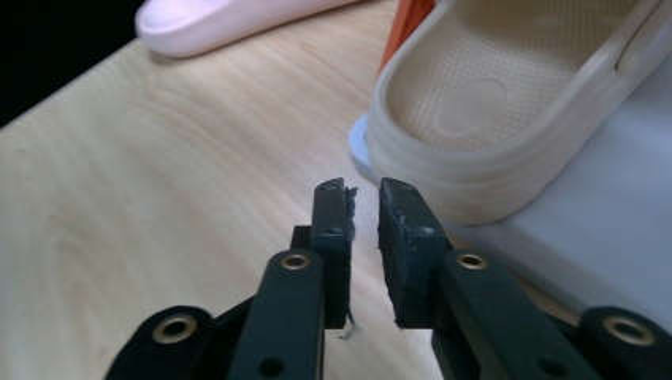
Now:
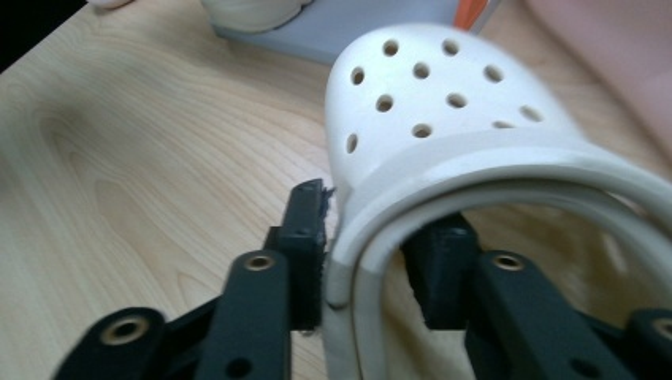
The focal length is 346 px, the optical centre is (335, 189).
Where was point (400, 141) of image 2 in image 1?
out of view
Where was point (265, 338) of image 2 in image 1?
on the gripper
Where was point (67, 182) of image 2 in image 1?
out of view
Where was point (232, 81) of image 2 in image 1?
hidden
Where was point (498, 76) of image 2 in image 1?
out of view
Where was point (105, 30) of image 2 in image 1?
[164, 95]
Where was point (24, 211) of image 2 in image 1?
out of view
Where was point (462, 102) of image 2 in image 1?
out of view
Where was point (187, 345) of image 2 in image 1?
on the gripper
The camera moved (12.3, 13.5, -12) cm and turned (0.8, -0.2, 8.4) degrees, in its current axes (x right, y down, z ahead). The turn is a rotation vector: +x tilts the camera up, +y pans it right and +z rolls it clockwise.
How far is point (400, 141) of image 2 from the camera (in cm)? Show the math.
In image 1: out of view, so can't triangulate
Depth by eye ~ 9.2 cm
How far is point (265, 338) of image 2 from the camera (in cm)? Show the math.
In image 1: it moves with the camera, so can't triangulate
Depth by eye ~ 5.3 cm
